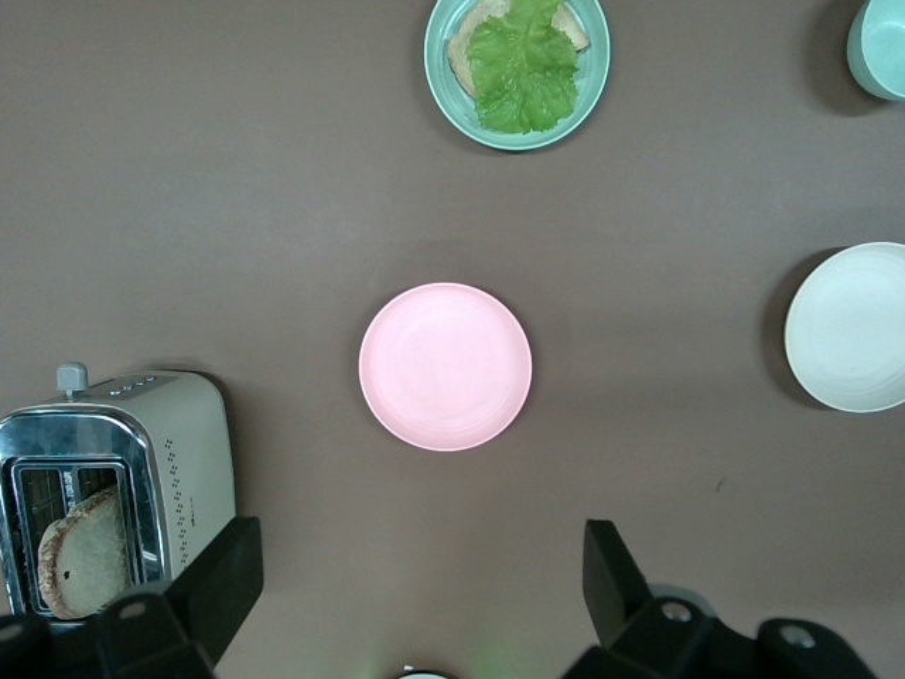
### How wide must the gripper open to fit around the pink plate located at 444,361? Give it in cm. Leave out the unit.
20.0

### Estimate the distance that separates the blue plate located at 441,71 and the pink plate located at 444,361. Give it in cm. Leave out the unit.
32.2

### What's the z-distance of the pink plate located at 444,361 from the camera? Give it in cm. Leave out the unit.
65.6

